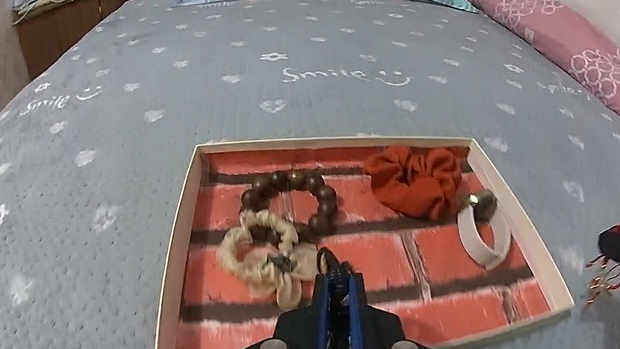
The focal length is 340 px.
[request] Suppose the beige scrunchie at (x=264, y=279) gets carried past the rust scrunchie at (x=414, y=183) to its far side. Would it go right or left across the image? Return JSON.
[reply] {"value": "right"}
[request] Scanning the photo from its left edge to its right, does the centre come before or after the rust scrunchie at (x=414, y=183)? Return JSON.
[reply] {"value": "before"}
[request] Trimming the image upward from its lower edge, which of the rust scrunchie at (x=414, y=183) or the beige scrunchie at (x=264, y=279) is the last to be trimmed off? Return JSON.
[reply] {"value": "the rust scrunchie"}
